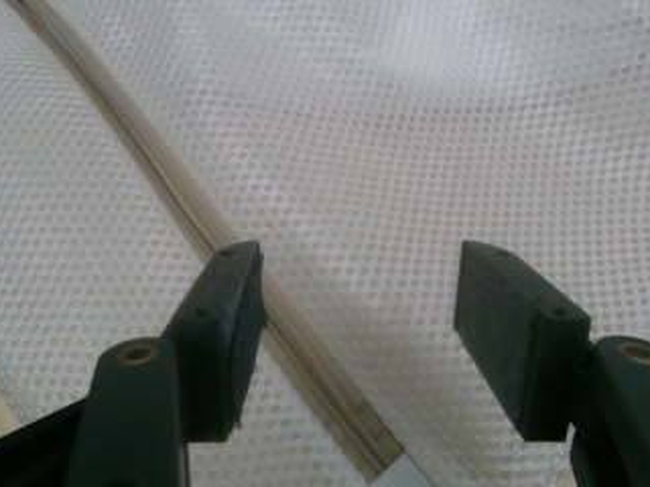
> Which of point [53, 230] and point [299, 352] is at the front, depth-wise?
point [299, 352]
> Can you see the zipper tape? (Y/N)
Y
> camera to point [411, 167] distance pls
7.5 inches
